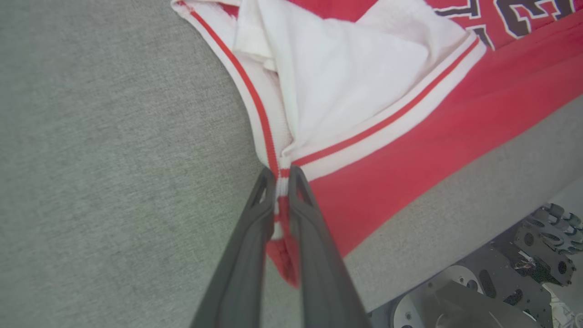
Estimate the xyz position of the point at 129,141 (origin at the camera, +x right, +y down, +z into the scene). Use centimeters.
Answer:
(-9.4, -0.9, 12.5)

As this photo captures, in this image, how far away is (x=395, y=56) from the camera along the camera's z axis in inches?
5.57

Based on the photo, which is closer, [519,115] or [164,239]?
[164,239]

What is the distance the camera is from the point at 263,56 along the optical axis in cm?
12.5

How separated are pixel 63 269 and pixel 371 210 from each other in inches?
7.32

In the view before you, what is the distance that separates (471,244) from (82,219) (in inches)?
10.51

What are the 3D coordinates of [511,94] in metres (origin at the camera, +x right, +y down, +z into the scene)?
(0.165, -0.047, 0.158)

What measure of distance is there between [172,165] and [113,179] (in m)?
0.033

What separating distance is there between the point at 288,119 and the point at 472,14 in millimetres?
169

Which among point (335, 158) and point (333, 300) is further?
point (335, 158)

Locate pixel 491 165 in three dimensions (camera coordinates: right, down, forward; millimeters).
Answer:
(156, 7, 167)

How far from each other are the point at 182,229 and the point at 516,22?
0.959ft

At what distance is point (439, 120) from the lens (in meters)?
0.151

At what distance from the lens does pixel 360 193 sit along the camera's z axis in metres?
0.142

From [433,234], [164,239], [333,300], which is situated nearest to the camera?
[333,300]

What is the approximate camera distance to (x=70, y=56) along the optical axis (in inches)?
4.94

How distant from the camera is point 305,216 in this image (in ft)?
0.247

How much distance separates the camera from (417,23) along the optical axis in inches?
5.84

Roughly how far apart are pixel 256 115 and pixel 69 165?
0.362 feet

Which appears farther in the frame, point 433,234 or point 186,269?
point 433,234

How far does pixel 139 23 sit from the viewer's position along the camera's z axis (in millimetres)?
132

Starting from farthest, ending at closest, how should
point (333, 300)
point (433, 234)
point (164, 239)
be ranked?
point (433, 234) > point (164, 239) > point (333, 300)

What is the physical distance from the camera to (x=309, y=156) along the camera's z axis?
0.442 feet
